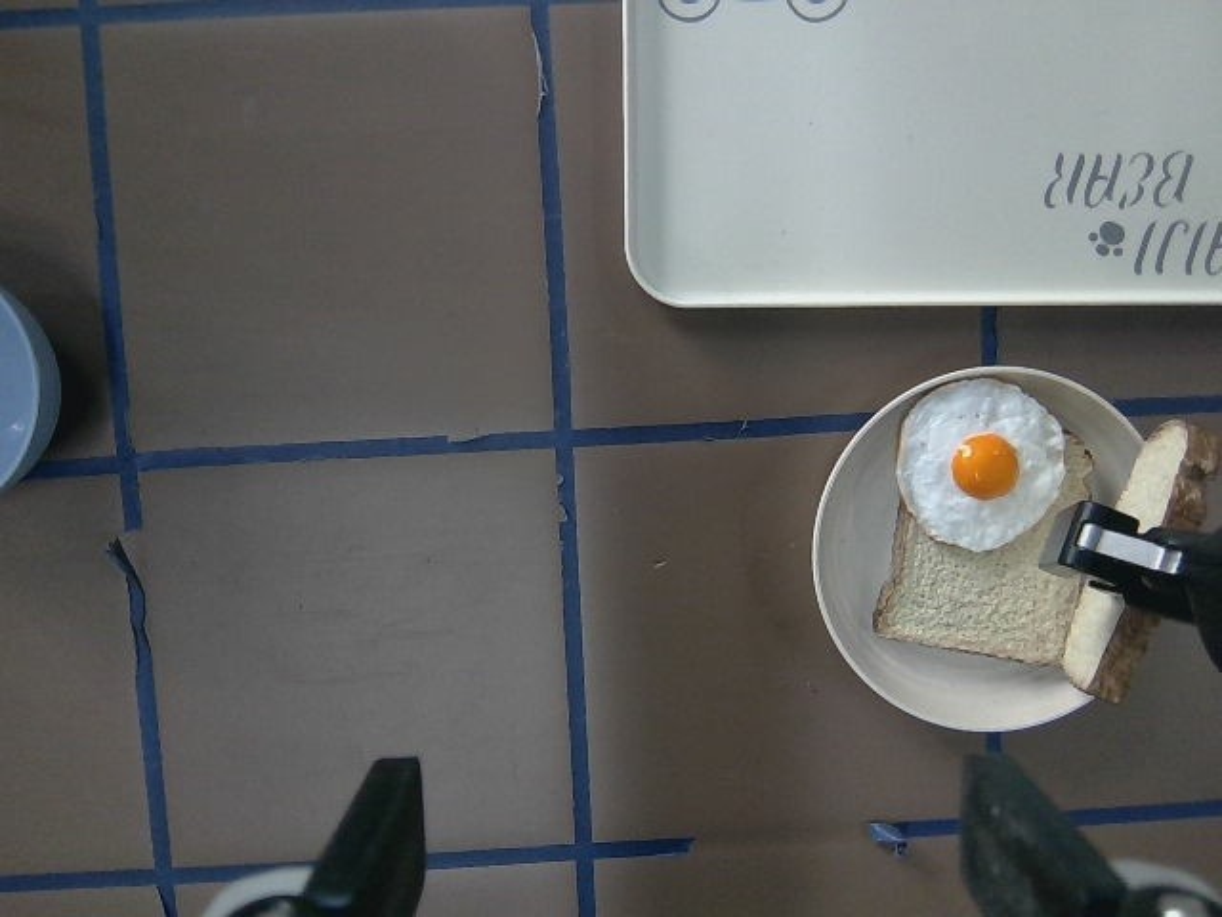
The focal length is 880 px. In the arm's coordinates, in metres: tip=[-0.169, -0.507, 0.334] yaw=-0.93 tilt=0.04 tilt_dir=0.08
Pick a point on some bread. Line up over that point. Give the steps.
Bread: at (1165, 495)
Going straight down, the gripper lands at: (624, 522)
Offset right in the image ≈ 0.233 m
Offset up in the image ≈ 0.026 m
Image right, in the arm's axes = (cos(yaw), sin(yaw)) = (cos(-0.93), sin(-0.93)) = (0.598, -0.802)
Image up, in the arm's axes = (-sin(yaw), cos(yaw)) = (0.802, 0.598)
Move = offset right · image right + offset up · image up = 0.233 · (0.598, -0.802) + 0.026 · (0.802, 0.598) = (0.160, -0.171) m
Goal = tip + move = (-0.169, -0.507) + (0.160, -0.171) = (-0.009, -0.678) m
Distance to move = √(0.160² + (-0.171)²) = 0.234 m
Lined up before the move (within 0.02 m)? 0.234 ≥ 0.02, so no
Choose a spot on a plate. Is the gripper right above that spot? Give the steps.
Plate: at (951, 688)
Going straight down, the gripper lands at: (624, 522)
Offset right in the image ≈ 0.184 m
Offset up in the image ≈ -0.095 m
Image right, in the arm's axes = (cos(yaw), sin(yaw)) = (cos(-0.93), sin(-0.93)) = (0.598, -0.802)
Image up, in the arm's axes = (-sin(yaw), cos(yaw)) = (0.802, 0.598)
Move = offset right · image right + offset up · image up = 0.184 · (0.598, -0.802) + (-0.095) · (0.802, 0.598) = (0.034, -0.204) m
Goal = tip + move = (-0.169, -0.507) + (0.034, -0.204) = (-0.135, -0.711) m
Distance to move = √(0.034² + (-0.204)²) = 0.207 m
Lined up (within 0.02 m)? 0.207 ≥ 0.02, so no
